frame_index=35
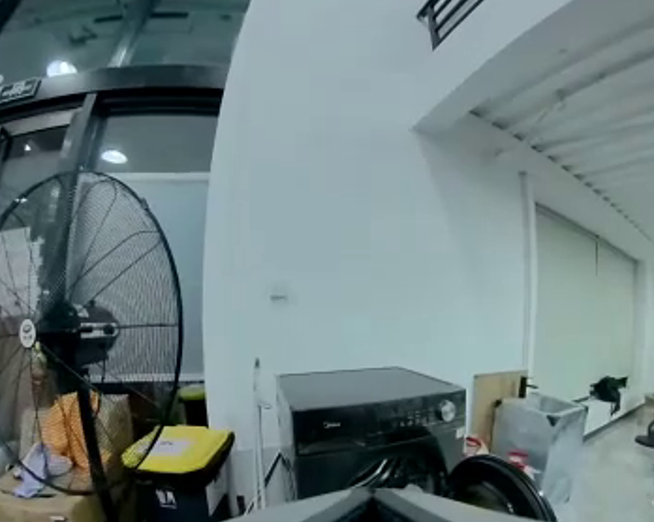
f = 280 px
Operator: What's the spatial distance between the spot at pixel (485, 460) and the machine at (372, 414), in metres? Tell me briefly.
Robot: ~0.36 m
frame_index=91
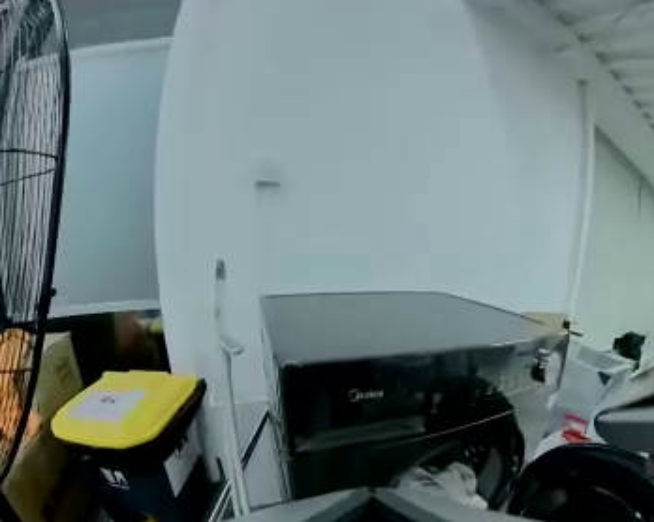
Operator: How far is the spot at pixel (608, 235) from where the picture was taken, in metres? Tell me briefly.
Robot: It's about 2.07 m away.
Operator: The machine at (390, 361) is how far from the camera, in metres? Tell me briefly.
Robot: It's 0.32 m away.
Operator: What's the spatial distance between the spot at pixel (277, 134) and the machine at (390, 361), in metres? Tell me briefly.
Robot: That's roughly 0.94 m.
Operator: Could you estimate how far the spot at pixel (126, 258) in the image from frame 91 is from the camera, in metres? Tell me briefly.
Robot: Roughly 1.17 m.
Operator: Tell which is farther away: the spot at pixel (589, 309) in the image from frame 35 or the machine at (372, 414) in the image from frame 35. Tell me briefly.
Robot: It would be the spot at pixel (589, 309) in the image from frame 35.
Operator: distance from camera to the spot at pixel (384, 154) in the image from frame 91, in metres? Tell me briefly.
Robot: Approximately 1.15 m.
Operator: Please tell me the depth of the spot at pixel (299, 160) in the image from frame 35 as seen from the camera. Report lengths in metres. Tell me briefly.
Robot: Approximately 1.64 m.
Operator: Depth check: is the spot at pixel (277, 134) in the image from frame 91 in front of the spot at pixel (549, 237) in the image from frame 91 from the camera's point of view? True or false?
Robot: True
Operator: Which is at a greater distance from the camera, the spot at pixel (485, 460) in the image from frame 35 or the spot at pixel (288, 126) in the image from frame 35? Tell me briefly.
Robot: The farther one is the spot at pixel (288, 126) in the image from frame 35.
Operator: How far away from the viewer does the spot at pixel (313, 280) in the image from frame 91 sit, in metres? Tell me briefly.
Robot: Approximately 1.08 m.
